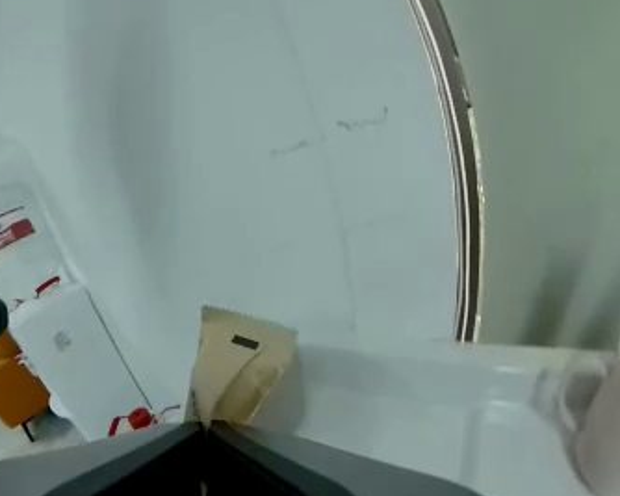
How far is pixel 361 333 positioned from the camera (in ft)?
0.985

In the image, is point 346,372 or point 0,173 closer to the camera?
point 346,372

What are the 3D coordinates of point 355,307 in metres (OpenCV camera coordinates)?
(0.048, 0.059, 0.294)

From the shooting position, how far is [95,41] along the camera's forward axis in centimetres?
29.3

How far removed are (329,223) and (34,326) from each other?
923mm

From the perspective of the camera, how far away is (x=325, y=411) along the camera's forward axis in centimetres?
26.3

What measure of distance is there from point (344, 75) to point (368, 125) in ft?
0.141

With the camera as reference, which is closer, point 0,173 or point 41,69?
point 41,69

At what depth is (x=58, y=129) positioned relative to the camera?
16.94 inches

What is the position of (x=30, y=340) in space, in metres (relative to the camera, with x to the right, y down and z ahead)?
(-0.835, 0.270, 0.543)

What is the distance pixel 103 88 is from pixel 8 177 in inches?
25.79

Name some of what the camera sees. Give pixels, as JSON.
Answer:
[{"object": "wrapper", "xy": [238, 366]}]

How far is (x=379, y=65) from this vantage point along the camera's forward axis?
0.204 meters

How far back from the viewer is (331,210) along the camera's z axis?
267 millimetres

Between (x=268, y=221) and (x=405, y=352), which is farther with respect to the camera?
(x=268, y=221)

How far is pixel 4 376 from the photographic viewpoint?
2.608 feet

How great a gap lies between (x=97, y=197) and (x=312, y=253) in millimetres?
463

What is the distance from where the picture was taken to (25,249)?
58.5cm
